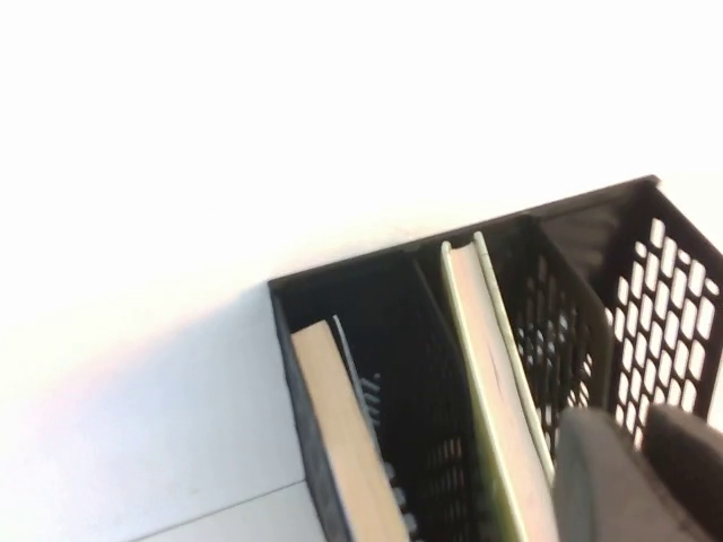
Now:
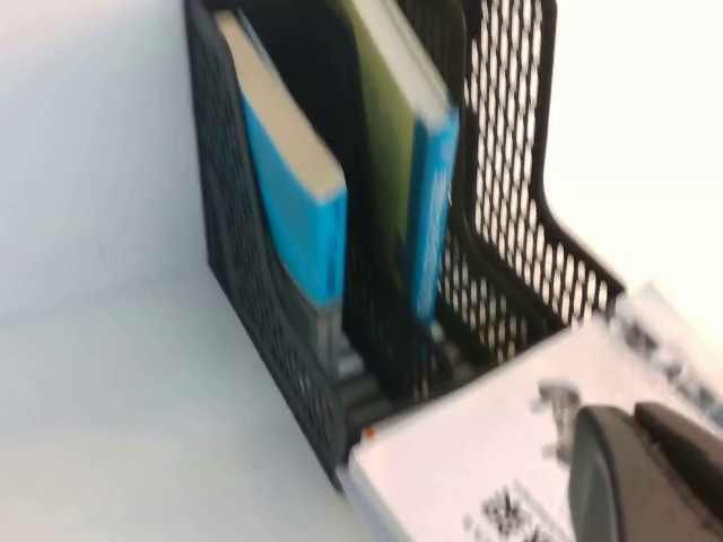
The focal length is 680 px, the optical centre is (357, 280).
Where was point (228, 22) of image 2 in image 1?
[317, 339]
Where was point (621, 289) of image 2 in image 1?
out of view
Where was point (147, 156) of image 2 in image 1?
[238, 402]
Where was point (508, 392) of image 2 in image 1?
out of view
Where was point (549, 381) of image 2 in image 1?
out of view
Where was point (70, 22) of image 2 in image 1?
[158, 316]
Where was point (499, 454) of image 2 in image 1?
out of view
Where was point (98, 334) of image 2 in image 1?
out of view
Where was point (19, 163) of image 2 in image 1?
[107, 424]
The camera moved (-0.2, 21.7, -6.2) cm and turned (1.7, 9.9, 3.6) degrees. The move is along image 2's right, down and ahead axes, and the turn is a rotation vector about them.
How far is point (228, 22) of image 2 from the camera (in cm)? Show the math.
Match in image 1: (317, 339)
Lens distortion: small
Corrected for the turn = (317, 339) rotated by (-1.7, -9.9, -3.6) degrees = (201, 367)
Shift in y = 367 - 22 = 345 px
Pixels from centre = 367 - 280 = 87 px
Depth = (focal length · move down - pixels from centre · move ahead) / shift = (680 · 21.7 - 87 · (-6.2)) / 345 = (14756 - (-539.4)) / 345 = 15295.4 / 345 = 44.3 cm
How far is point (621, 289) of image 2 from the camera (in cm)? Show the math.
Match in image 1: out of view, so can't triangulate
Estimated depth ≈ 52.9 cm
